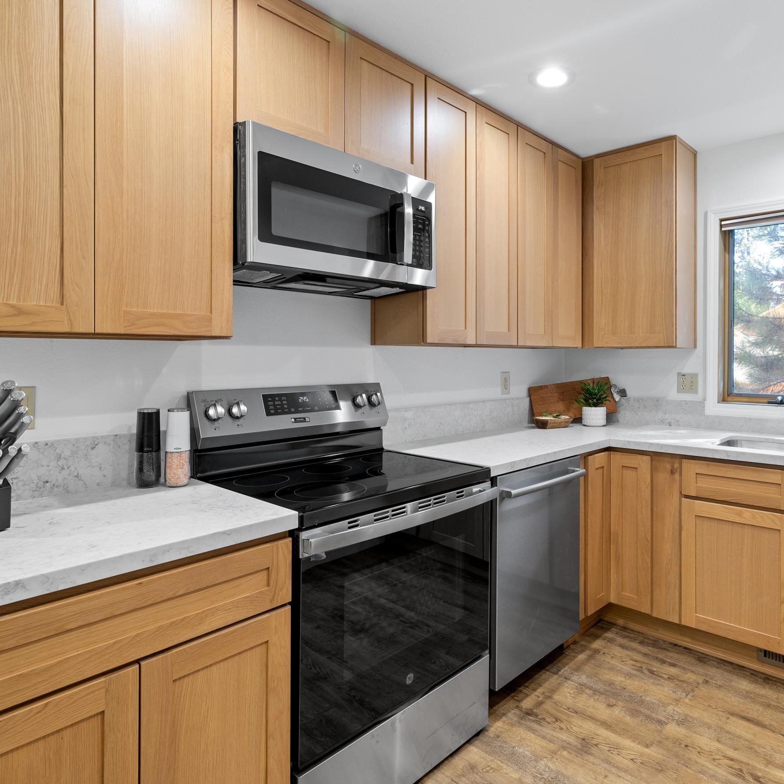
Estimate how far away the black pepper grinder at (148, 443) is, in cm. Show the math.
Edges: (148, 407), (148, 487)
Physical size ≈ 22.1 cm
Size in pixels = 487 - 407 = 80 px
Focal length ≈ 600 px
Distance from the camera = focal length * physical size / size in pixels = 600 * 22.1 / 80 = 165.8 cm
